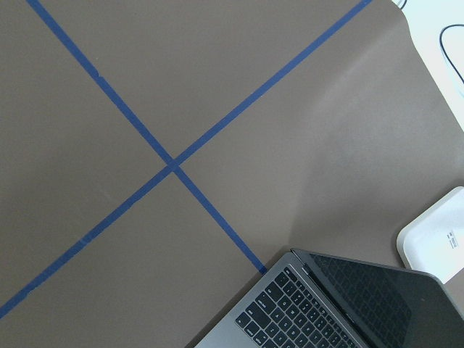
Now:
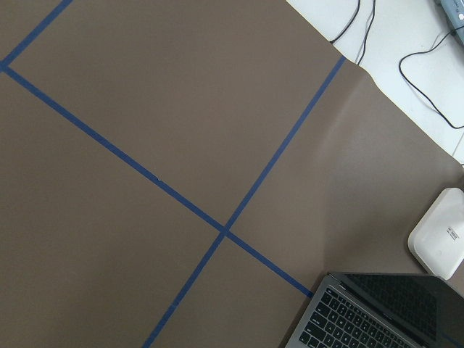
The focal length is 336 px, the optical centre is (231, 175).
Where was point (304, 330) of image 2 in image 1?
[245, 311]
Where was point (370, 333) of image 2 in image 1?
[324, 333]
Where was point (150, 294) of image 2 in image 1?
[55, 220]
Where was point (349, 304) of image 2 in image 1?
[307, 292]
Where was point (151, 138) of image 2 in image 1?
[101, 18]
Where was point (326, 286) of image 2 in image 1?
[285, 264]
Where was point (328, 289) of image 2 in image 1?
[286, 269]
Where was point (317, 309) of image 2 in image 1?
[267, 290]
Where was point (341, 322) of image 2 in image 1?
[293, 313]
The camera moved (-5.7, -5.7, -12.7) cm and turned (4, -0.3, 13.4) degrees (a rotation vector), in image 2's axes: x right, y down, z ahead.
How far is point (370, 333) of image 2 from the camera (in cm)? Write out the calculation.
Match in image 1: (324, 333)
Lens distortion: small
With the camera's turn undone = (324, 333) rotated by (-4, 0.3, -13.4) degrees = (367, 335)
Shift in x = 367 - 370 = -3 px, too small to triangulate
Depth: about 59.8 cm
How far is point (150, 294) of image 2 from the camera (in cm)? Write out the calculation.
Match in image 1: (55, 220)
Lens distortion: small
With the camera's turn undone = (55, 220) rotated by (-4, 0.3, -13.4) degrees = (73, 284)
Shift in x = 73 - 150 = -77 px
Pixels from centre = 73 - 231 = -158 px
Depth = (focal length * move right - pixels from centre * move ahead) / shift = (336 * (-5.7) - (-158) * (-12.7)) / (-77) = (-1915.2 - 2006.6) / (-77) = -3921.8 / (-77) = 50.9 cm
